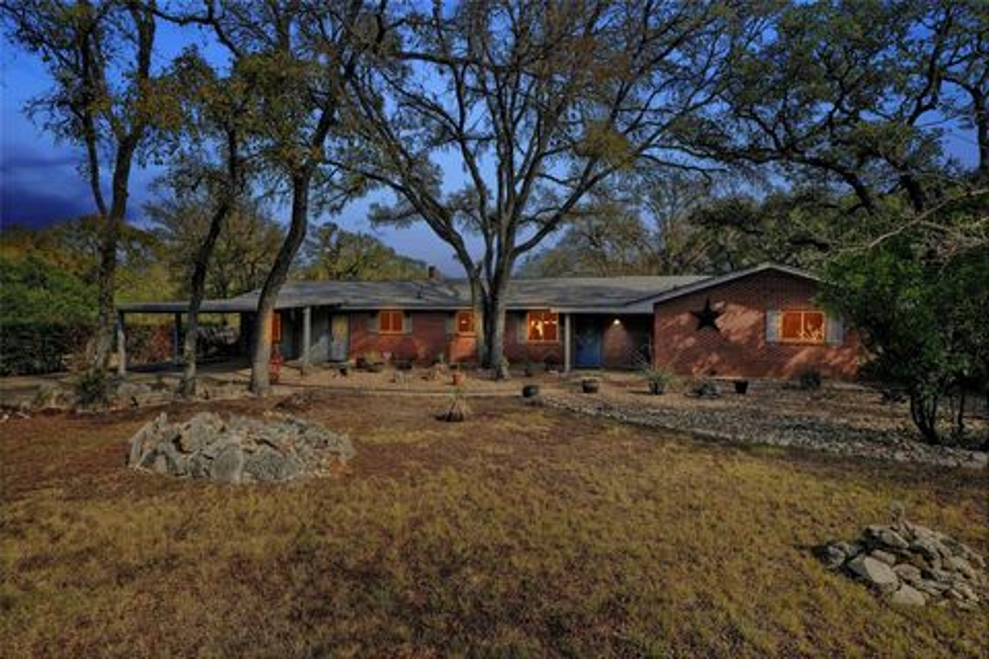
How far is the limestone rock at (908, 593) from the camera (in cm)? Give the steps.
Opposite edges: (892, 592), (926, 600)
True span: about 29.3 cm
Apparent span = sqrt((926 - 892)^2 + (600 - 592)^2) = 35 px
Focal length: about 540 px
Depth = focal length * true span / apparent span = 540 * 29.3 / 35 = 452.1 cm
